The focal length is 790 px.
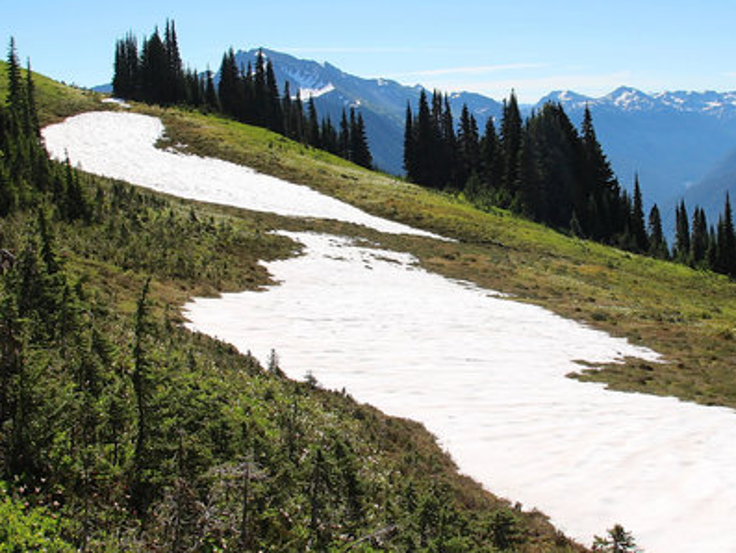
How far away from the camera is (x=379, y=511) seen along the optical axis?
12.2 meters

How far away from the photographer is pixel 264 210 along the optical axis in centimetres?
5656

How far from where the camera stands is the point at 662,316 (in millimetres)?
40467

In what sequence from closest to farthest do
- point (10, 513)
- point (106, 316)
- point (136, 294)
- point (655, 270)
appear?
point (10, 513) → point (106, 316) → point (136, 294) → point (655, 270)

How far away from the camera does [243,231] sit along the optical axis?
4570 cm

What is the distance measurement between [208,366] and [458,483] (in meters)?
5.65

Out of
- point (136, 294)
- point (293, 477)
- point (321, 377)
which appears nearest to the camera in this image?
point (293, 477)

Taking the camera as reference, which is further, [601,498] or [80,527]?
[601,498]

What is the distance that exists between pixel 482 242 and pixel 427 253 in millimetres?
11654

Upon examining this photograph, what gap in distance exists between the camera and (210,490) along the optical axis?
10.3m

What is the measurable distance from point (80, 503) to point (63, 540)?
42.6 inches

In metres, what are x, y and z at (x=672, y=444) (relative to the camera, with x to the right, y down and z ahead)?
(7.13, 3.93, 18.26)

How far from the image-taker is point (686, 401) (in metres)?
22.6

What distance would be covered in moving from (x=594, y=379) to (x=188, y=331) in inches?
481

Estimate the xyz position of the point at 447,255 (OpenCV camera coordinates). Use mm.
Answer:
(5135, -1375, 50095)

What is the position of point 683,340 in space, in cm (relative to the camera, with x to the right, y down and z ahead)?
(1375, 281, 3360)

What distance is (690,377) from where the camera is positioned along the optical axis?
26.3m

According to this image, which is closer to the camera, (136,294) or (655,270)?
(136,294)

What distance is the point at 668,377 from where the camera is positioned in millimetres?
25887

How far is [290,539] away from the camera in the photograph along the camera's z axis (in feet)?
33.3

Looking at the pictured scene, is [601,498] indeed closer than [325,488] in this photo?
No

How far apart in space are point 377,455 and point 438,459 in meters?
1.96

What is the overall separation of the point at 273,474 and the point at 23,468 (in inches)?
124
